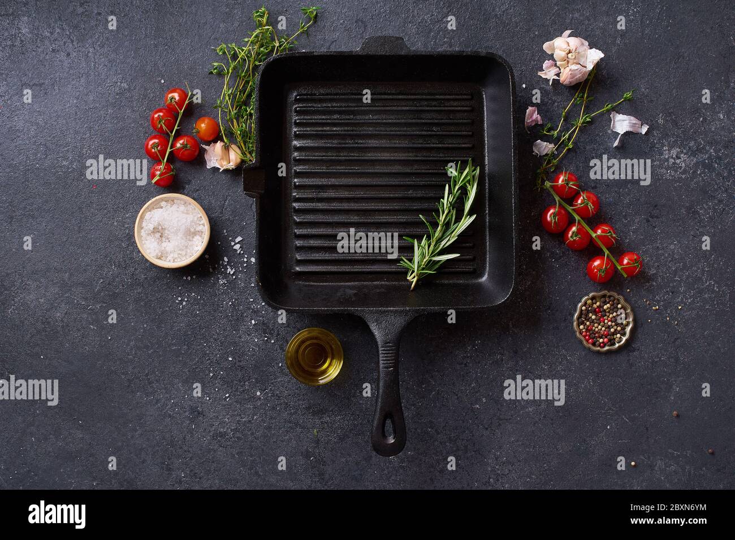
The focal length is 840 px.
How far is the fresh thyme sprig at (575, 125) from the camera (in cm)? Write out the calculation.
Edge pixels: (537, 185), (633, 91)
True size ≈ 14.5 cm
Apparent size = √((633 - 537)² + (185 - 91)²) = 134 px
Distance from the camera = focal length · true size / apparent size = 840 · 14.5 / 134 = 90.9 cm
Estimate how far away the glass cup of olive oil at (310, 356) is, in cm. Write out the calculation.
Edge pixels: (314, 327), (314, 386)
True size ≈ 6.2 cm
Apparent size = 386 - 327 = 59 px
Distance from the camera = focal length · true size / apparent size = 840 · 6.2 / 59 = 88.3 cm
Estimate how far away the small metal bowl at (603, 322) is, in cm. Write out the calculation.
Edge pixels: (573, 321), (634, 321)
True size ≈ 6.6 cm
Apparent size = 634 - 573 = 61 px
Distance from the camera = focal length · true size / apparent size = 840 · 6.6 / 61 = 90.9 cm
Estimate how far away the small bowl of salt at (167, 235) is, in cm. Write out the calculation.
Edge pixels: (133, 231), (210, 231)
True size ≈ 8.0 cm
Apparent size = 210 - 133 = 77 px
Distance from the camera = focal length · true size / apparent size = 840 · 8.0 / 77 = 87.3 cm
